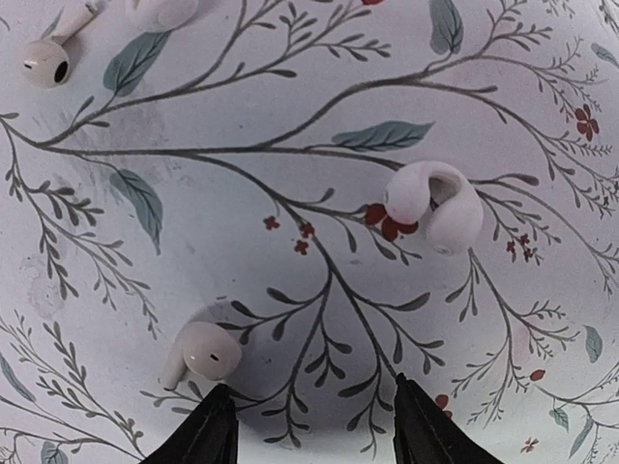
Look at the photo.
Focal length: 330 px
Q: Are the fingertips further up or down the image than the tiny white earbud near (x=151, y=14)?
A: In the image, the fingertips appear further down.
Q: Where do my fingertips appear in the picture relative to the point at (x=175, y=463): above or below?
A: The fingertips appear above the point at (x=175, y=463) in the picture.
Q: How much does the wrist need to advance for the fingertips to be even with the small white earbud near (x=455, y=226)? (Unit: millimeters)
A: Looks like 9 mm.
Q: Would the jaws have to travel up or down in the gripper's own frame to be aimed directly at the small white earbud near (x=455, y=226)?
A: In the gripper's own frame, pointing straight at the small white earbud near (x=455, y=226) requires the gripper to move up.
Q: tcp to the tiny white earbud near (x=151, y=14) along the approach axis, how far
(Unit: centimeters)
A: Around 2.4 cm to go.
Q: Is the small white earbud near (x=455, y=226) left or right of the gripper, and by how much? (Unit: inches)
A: For the small white earbud near (x=455, y=226): 1.4 in to the right.
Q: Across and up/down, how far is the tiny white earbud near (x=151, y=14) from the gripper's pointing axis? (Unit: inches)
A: The sideways and vertical offset from the gripper's axis to the tiny white earbud near (x=151, y=14) is 1.7 in to the left and 4.3 in up.
